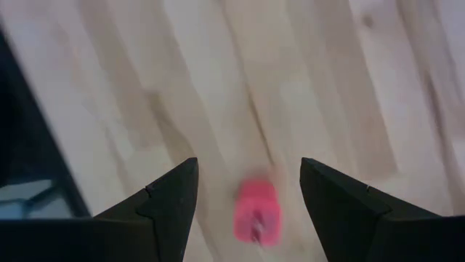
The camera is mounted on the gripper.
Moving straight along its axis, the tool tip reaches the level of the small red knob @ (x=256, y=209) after 0.050 m.
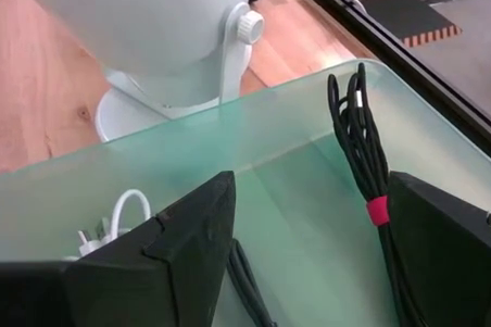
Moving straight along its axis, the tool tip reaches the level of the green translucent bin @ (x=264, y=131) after 0.136 m.
